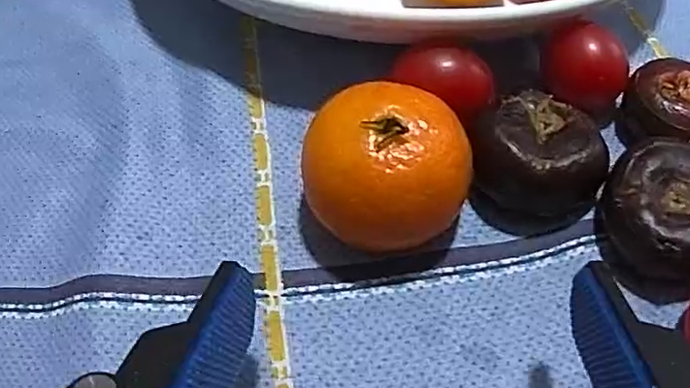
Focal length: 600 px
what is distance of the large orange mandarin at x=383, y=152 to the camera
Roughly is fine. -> 0.14 meters
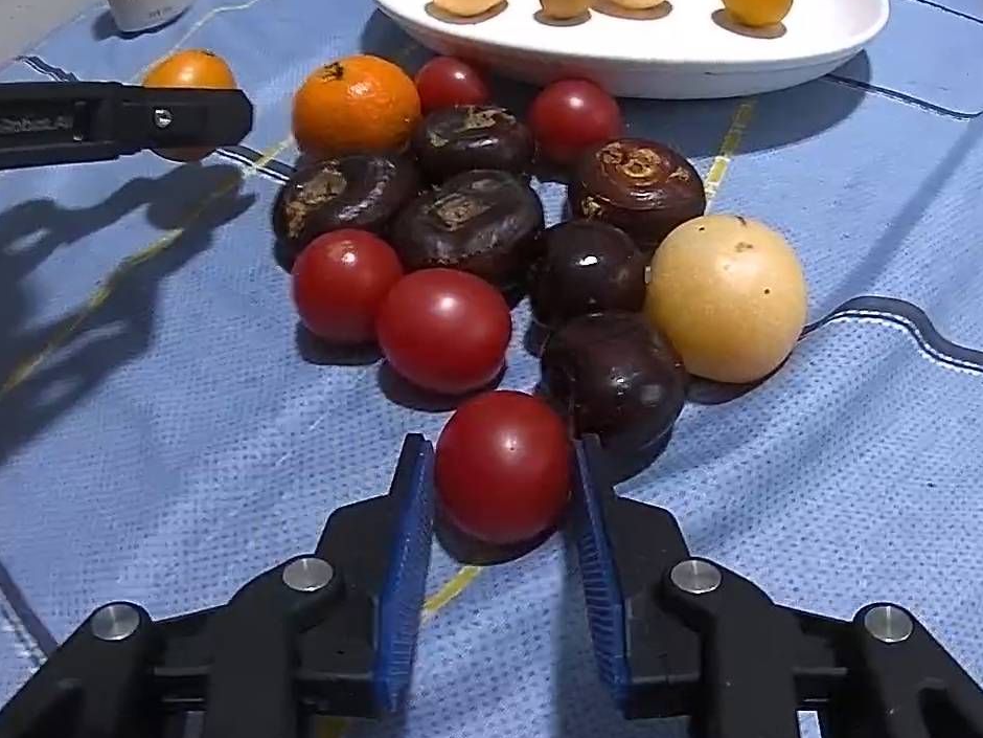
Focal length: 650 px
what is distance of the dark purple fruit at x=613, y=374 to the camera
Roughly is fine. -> 0.13 meters
